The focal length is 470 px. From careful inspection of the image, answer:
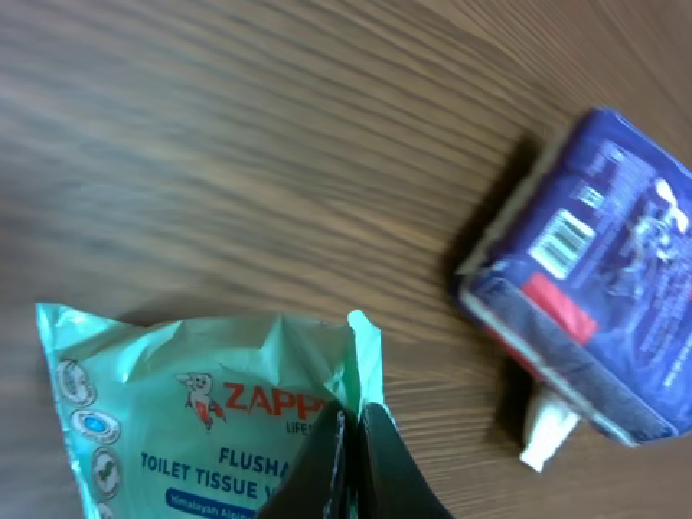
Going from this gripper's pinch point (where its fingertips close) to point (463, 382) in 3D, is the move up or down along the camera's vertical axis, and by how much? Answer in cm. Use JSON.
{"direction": "down", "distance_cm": 3.4}

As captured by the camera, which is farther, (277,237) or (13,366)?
(277,237)

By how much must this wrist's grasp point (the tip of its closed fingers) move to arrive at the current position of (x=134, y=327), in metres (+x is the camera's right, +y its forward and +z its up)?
(-0.069, 0.055, 0.013)

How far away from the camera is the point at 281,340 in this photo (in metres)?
0.105

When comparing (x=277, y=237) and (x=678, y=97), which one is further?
(x=678, y=97)

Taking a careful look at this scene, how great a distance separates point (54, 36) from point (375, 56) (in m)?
0.128

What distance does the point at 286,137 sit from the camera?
0.619ft

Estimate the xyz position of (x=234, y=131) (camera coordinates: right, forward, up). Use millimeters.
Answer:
(-42, 176, 48)

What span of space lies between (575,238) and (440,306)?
2.88 inches

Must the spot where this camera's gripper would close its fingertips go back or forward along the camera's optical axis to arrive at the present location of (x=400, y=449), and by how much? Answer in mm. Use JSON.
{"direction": "back", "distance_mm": 22}

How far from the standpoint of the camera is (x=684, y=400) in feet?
0.676

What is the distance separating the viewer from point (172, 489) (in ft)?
0.375

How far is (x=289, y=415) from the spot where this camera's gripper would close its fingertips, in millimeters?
14

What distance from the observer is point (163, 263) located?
0.533 ft

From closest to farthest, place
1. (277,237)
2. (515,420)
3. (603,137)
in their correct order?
(277,237) → (603,137) → (515,420)

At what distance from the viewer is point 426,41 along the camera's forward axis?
0.766ft

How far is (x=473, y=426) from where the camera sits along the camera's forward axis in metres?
0.264

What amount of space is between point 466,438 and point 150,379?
0.641ft

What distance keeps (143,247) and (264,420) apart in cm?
8.5

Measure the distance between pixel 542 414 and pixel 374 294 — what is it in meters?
0.117

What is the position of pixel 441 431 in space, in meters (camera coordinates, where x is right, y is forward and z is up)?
(0.051, 0.248, -0.092)

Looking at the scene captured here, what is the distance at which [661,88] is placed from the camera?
40.3cm

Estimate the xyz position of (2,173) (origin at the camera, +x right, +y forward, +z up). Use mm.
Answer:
(-99, 135, 25)

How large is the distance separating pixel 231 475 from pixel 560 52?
0.322m

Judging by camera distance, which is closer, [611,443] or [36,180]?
[36,180]

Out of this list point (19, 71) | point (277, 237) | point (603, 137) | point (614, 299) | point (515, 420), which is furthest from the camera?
point (515, 420)

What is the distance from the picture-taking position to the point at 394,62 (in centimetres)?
22.2
